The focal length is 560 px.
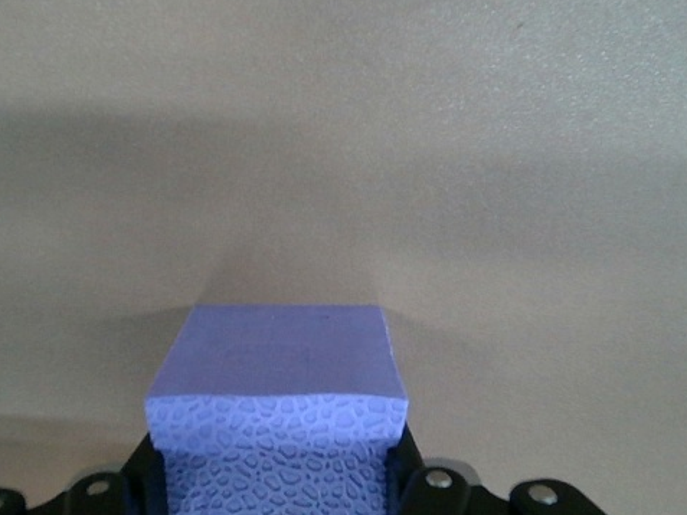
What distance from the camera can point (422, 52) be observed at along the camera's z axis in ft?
0.527

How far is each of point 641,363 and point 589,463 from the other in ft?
0.132

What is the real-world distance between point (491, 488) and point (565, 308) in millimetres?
69

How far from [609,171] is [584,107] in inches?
0.86

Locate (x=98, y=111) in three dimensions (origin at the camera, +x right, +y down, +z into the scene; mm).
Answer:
(-74, -44, 161)

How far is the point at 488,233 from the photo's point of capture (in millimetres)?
176

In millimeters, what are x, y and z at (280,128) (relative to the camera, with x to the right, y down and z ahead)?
(-19, -39, 165)

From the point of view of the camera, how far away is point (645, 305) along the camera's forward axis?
185 millimetres

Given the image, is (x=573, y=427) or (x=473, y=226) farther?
(x=573, y=427)

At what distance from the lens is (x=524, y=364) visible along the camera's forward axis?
189mm

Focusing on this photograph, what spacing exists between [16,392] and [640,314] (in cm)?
20.8

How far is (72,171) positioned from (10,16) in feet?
0.157

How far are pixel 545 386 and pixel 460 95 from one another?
0.100 m

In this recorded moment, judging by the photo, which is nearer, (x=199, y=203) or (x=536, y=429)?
(x=199, y=203)

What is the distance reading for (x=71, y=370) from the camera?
0.599 ft

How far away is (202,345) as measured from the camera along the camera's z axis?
0.148m

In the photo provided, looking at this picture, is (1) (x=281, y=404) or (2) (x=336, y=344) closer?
(1) (x=281, y=404)

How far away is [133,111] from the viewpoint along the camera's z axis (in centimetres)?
16.2

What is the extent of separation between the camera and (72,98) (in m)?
0.160

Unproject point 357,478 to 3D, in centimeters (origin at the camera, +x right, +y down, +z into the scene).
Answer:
(0.3, 5.1, 13.1)

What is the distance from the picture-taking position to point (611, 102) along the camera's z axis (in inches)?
6.57

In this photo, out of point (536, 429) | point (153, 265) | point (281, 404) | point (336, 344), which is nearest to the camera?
point (281, 404)

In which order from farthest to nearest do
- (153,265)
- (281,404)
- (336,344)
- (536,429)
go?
(536,429), (153,265), (336,344), (281,404)
